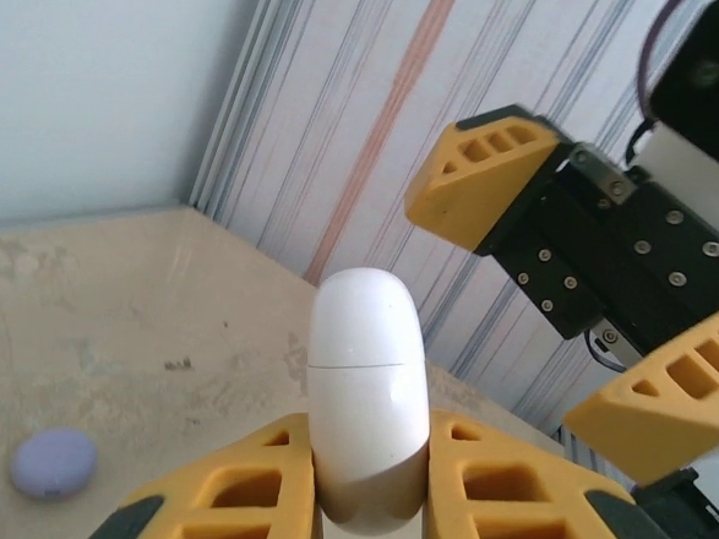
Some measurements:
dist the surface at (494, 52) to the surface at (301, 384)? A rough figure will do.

533 millimeters

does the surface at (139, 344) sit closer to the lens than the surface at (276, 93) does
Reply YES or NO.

YES

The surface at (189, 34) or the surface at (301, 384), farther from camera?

the surface at (189, 34)

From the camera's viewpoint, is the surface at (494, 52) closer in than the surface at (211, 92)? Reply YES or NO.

YES

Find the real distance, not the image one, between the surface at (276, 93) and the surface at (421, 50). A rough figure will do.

257 millimeters

